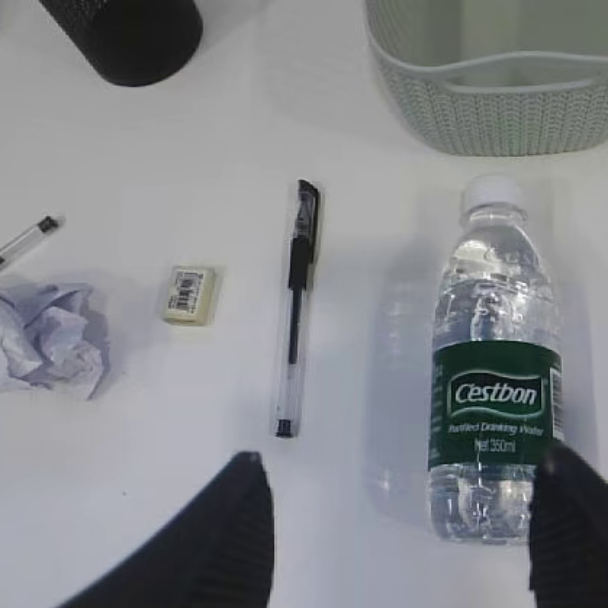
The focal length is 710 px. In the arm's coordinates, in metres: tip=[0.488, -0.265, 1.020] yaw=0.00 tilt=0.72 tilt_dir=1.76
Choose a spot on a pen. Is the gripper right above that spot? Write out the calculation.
Pen: pixel (296, 305)
Going straight down, the gripper lands at: (463, 499)
Gap right in the image ≈ -0.092 m
Gap up in the image ≈ 0.106 m
Image right, in the arm's axes = (cos(yaw), sin(yaw)) = (cos(0.00), sin(0.00)) = (1.000, 0.000)
Image up, in the arm's axes = (-sin(yaw), cos(yaw)) = (0.000, 1.000)
Move = gap right × image right + gap up × image up = -0.092 × (1.000, 0.000) + 0.106 × (0.000, 1.000) = (-0.092, 0.106) m
New position = tip + move = (0.488, -0.265) + (-0.092, 0.106) = (0.396, -0.159) m
Distance to move = √((-0.092)² + 0.106²) = 0.140 m
Lined up (within 0.02 m)? 0.140 ≥ 0.02, so no
